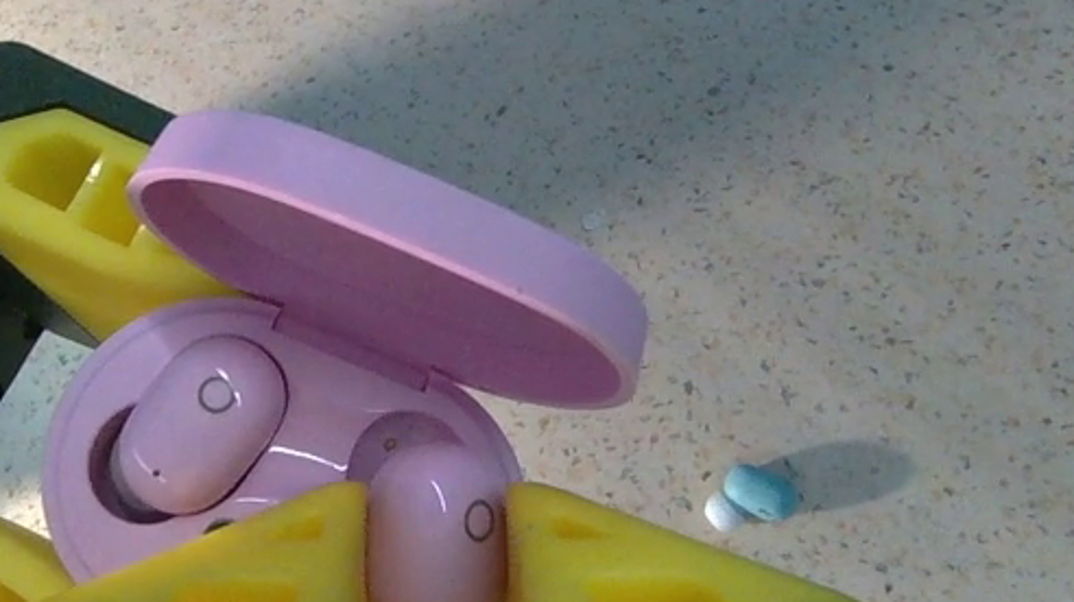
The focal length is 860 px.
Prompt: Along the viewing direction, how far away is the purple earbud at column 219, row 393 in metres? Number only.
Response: 0.096

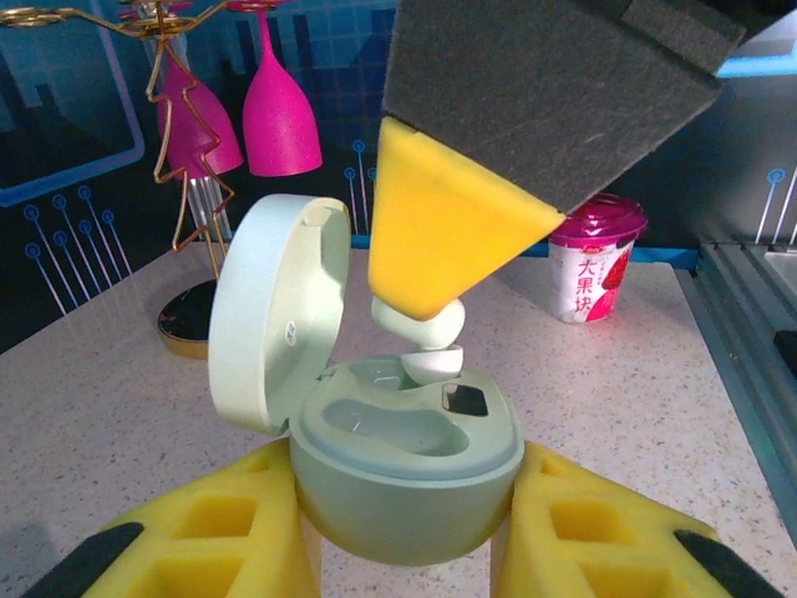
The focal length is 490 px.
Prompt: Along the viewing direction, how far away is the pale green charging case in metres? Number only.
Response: 0.065

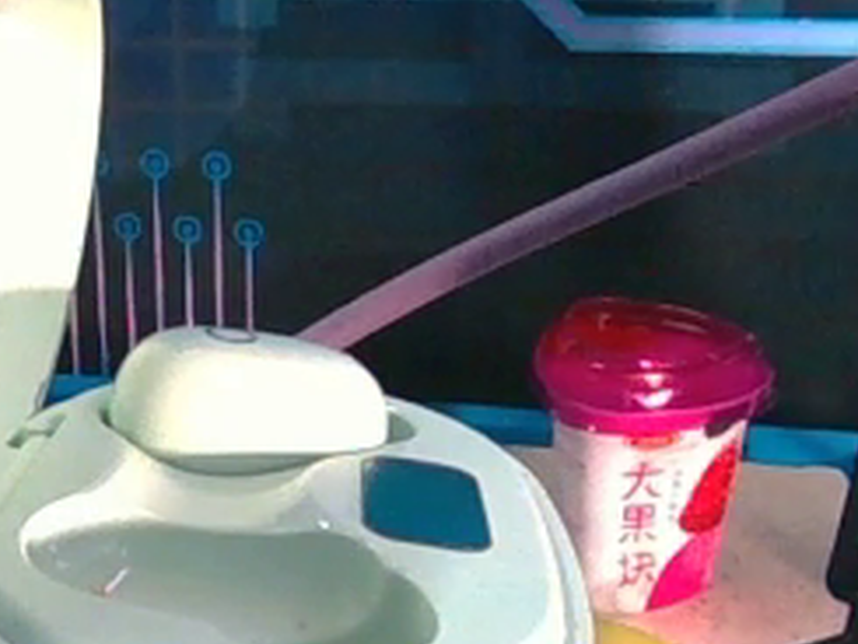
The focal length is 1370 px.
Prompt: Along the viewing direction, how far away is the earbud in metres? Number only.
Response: 0.096

